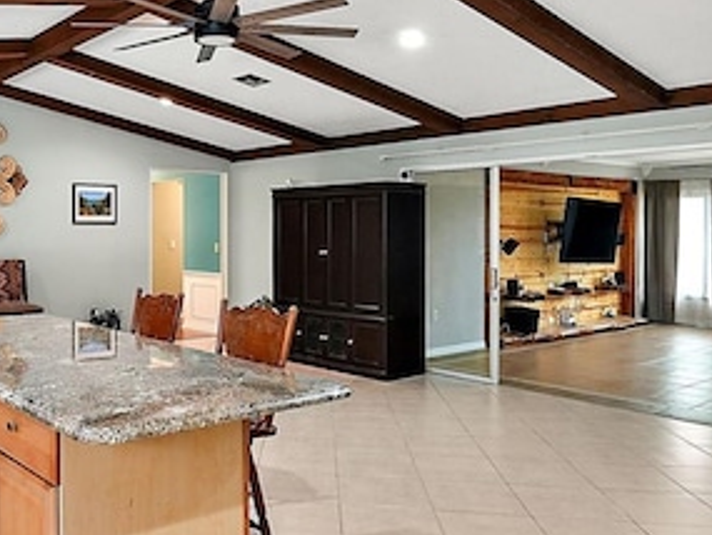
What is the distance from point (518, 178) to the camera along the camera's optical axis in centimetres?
970

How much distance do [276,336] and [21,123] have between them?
5720 mm

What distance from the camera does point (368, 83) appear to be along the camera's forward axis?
6.37 m

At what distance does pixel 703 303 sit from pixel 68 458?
10819 mm

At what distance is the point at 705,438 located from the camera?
5.82m

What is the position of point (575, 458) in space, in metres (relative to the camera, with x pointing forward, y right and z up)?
(5.16, 1.27, -1.14)

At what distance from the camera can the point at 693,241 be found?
11219mm

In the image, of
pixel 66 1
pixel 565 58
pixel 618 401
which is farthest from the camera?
pixel 618 401

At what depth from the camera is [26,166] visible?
773cm

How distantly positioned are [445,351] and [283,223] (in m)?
2.21

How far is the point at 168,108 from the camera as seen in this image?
25.7ft

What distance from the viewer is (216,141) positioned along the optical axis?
29.6 ft

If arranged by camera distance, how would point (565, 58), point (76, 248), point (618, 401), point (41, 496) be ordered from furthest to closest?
point (76, 248)
point (618, 401)
point (565, 58)
point (41, 496)

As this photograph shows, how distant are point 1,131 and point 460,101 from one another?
15.1 feet

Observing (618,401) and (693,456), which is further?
(618,401)

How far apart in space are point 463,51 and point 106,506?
14.2ft

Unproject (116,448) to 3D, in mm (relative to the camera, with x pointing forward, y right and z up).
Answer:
(2053, -655, -492)

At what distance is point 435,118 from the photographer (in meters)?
7.04

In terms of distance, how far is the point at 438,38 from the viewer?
5334 mm

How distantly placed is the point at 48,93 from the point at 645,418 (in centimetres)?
612

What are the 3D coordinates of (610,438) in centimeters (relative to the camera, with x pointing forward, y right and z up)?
(569, 161, -111)

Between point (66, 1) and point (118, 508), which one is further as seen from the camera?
point (66, 1)

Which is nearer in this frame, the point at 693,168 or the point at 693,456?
the point at 693,456
